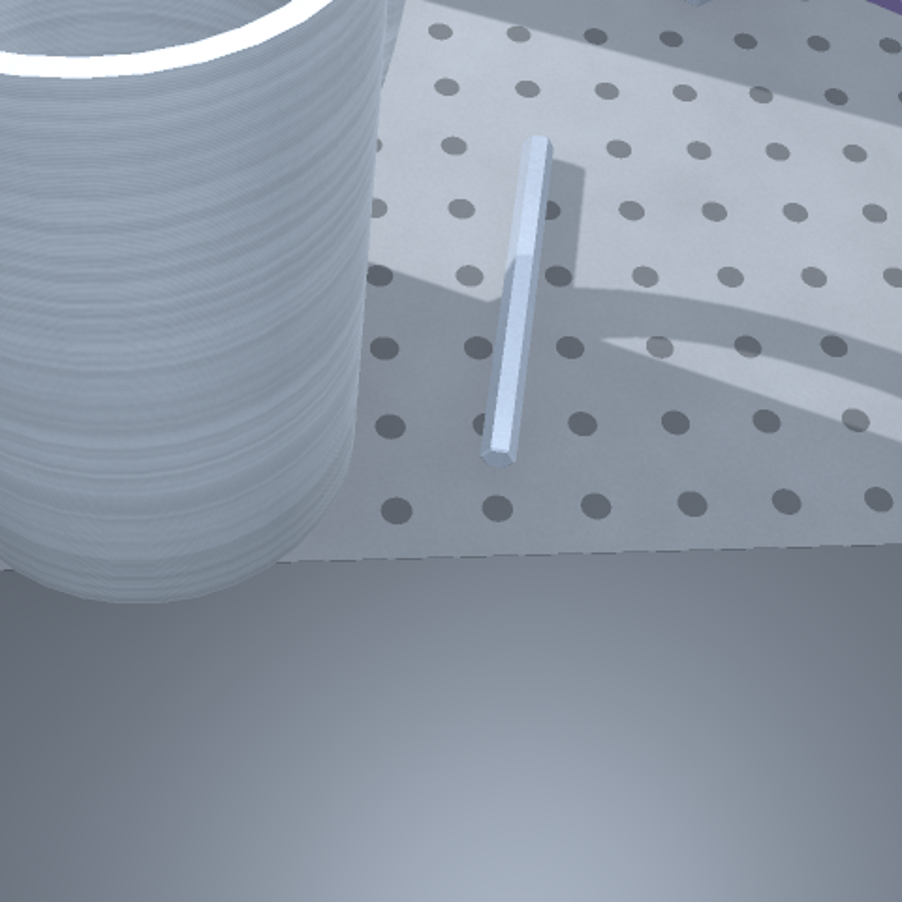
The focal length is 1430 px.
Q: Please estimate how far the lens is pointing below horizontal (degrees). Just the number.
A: 56
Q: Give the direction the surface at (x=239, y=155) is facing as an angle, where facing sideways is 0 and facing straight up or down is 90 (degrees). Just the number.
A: 0
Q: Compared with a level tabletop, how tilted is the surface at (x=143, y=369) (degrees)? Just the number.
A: 90
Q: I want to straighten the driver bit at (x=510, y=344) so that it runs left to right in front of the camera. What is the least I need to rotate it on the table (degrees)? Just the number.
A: 83
